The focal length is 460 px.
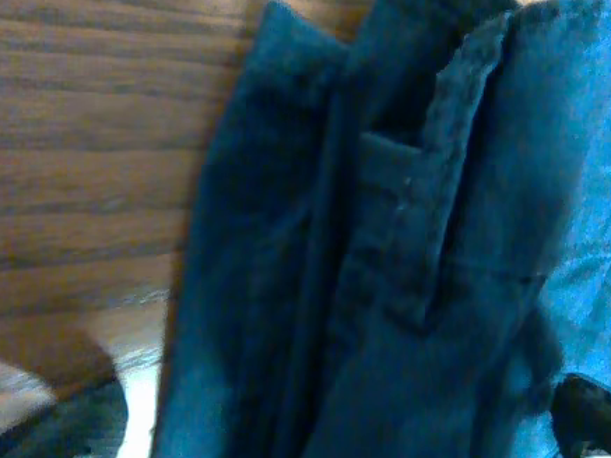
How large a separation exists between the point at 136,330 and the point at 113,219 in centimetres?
2.4

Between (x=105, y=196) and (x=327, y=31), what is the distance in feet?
0.22

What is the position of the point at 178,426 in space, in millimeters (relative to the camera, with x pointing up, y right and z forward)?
(-45, -29, 104)

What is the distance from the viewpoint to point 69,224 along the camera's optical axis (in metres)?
0.09

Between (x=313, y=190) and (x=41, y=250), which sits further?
(x=313, y=190)

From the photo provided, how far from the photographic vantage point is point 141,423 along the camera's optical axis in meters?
0.10

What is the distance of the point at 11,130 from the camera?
88 millimetres

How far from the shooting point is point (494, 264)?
0.10 metres

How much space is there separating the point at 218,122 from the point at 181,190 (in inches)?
0.70

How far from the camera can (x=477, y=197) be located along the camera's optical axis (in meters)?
0.10

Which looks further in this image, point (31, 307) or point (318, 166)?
point (318, 166)

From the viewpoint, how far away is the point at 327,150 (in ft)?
0.38

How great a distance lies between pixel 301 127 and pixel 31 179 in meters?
0.06

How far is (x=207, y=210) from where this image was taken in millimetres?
105

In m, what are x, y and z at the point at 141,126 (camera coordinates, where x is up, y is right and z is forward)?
(0.021, -0.034, 0.098)

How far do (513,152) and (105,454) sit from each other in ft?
0.35

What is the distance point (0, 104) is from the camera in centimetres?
8.7

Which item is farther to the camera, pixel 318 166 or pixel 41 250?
pixel 318 166

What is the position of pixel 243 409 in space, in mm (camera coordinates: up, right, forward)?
(-44, -15, 110)

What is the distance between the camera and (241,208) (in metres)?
0.11
